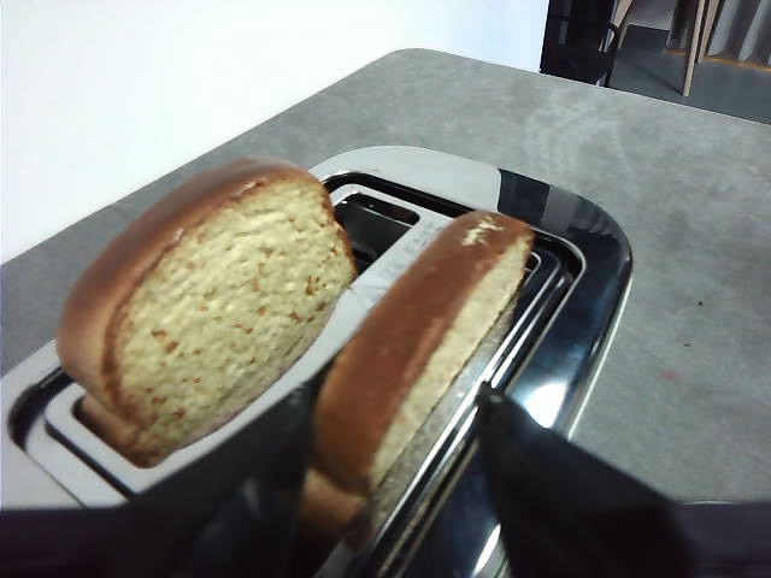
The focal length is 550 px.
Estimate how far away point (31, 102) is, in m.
0.475
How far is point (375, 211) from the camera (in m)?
0.245
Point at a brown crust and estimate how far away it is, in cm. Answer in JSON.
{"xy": [374, 373], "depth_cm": 12.5}
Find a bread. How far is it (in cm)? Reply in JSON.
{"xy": [223, 282], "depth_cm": 17.7}
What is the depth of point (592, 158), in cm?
61.6
